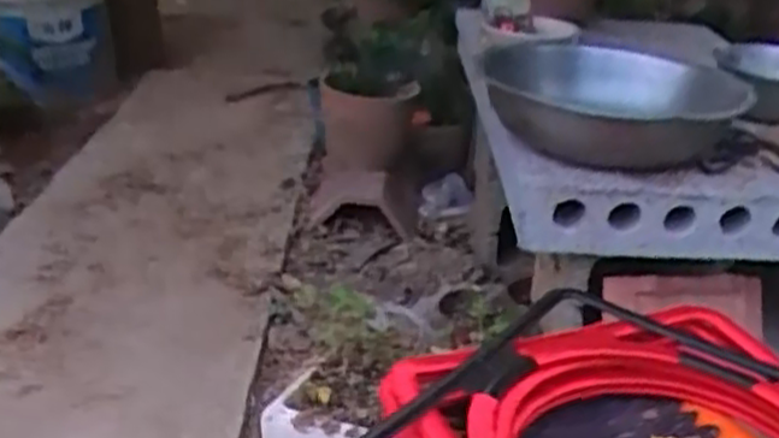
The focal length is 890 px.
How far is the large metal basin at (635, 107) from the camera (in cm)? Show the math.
Edge pixels: (482, 70), (754, 104)
Physical span ~ 32.1 cm
Span in pixels = sqrt((754 - 482)**2 + (104 - 70)**2) = 274 px
Distance = focal length * physical span / span in pixels = 890 * 32.1 / 274 = 104.3 cm
